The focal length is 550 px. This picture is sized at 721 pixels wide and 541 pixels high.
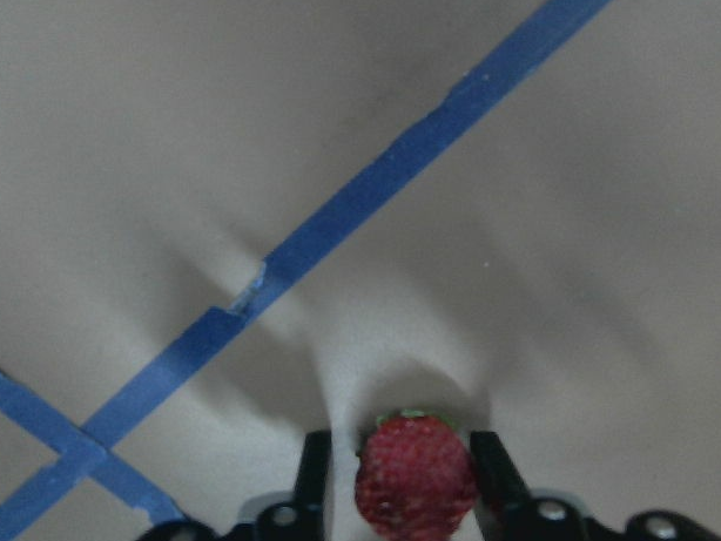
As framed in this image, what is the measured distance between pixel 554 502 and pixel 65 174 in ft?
0.416

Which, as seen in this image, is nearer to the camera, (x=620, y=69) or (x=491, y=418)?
(x=620, y=69)

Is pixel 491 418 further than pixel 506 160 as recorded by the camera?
Yes

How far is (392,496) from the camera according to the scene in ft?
0.446

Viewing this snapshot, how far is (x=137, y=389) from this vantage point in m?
0.138

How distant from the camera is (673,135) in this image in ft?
0.438

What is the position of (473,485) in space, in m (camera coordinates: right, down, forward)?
(0.029, 0.055, 0.140)

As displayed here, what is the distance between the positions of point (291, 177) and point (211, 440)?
73 millimetres

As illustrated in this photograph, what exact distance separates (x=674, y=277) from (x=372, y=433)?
9.1cm

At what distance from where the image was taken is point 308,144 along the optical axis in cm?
12.5

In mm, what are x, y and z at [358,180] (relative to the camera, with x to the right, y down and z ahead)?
(0, -21, 128)

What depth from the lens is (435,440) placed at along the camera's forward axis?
141 mm

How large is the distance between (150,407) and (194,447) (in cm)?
1.6

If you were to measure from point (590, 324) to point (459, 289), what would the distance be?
1.52 inches

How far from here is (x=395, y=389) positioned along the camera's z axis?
0.146 meters

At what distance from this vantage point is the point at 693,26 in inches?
4.96

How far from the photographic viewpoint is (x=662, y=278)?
145mm

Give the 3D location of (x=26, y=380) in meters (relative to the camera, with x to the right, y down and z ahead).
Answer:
(-0.083, 0.027, 0.134)

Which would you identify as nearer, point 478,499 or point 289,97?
point 289,97

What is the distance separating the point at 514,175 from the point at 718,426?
10.3 centimetres

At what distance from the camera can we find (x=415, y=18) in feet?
0.390
